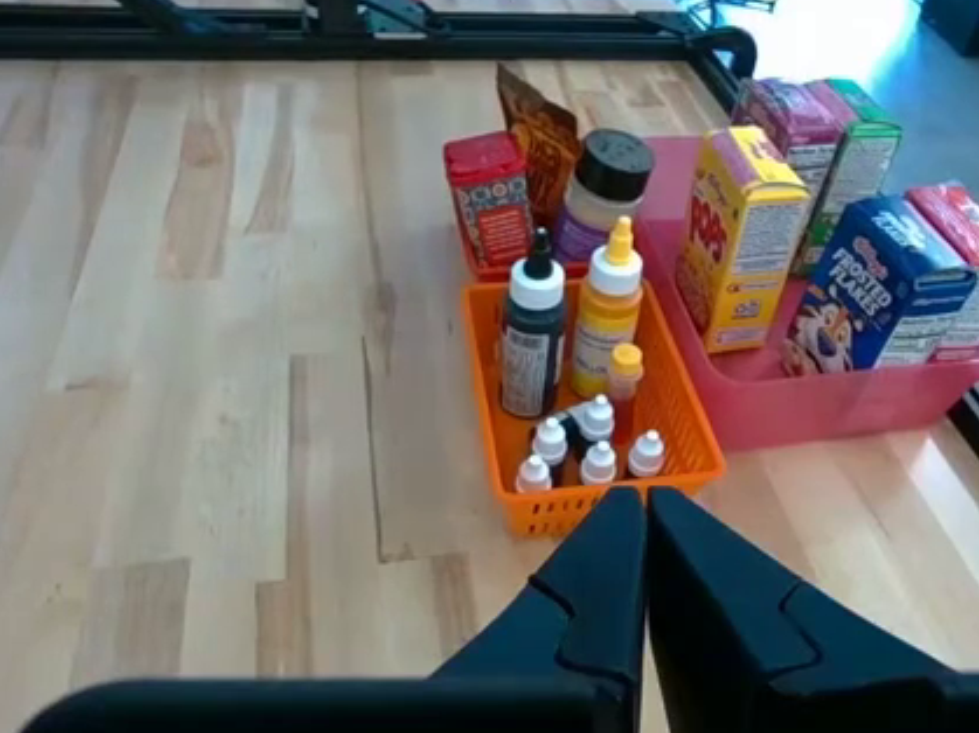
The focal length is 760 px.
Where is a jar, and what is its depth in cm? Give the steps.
Pixel: (615, 166)
Edge pixels: (580, 259), (625, 134)
Span in the image = √((625 - 580)² + (259 - 134)²) = 133 px
Physical span ≈ 7.8 cm
Depth = focal length × physical span / span in the image = 760 × 7.8 / 133 = 44.6 cm
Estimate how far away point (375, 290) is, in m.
0.512
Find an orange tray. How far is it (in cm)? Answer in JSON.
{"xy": [547, 514], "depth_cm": 37.2}
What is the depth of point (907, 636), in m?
0.381
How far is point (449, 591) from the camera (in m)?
0.371
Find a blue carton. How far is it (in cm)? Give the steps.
Pixel: (889, 288)
Edge pixels: (843, 369), (924, 221)
Span in the image = √((924 - 843)² + (369 - 221)²) = 169 px
Physical span ≈ 8.9 cm
Depth = focal length × physical span / span in the image = 760 × 8.9 / 169 = 40.0 cm
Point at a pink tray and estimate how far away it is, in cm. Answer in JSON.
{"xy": [769, 409], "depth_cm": 42.2}
